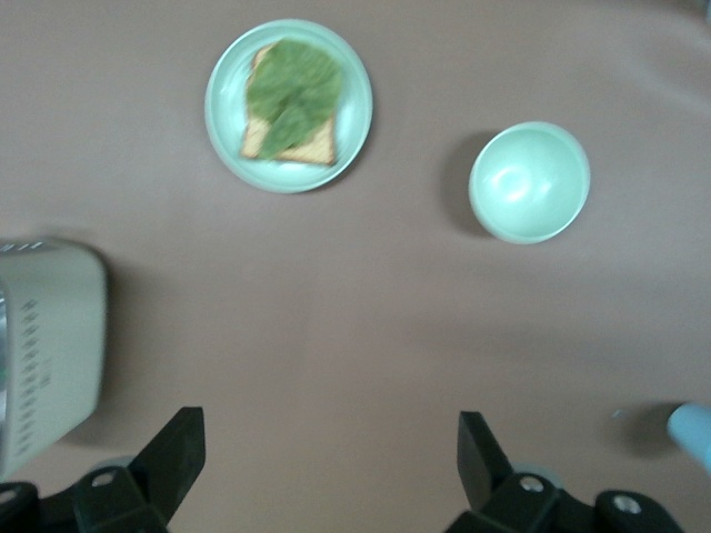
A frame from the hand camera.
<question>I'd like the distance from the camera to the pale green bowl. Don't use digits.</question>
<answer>five hundred thirty-nine millimetres</answer>
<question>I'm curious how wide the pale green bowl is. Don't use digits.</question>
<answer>one hundred forty-one millimetres</answer>
